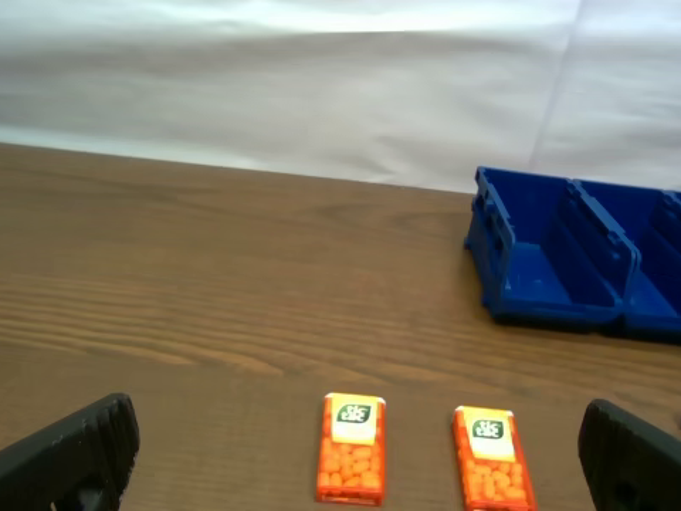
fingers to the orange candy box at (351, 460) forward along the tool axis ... 11 cm
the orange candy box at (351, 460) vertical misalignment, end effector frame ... Down by 15 cm
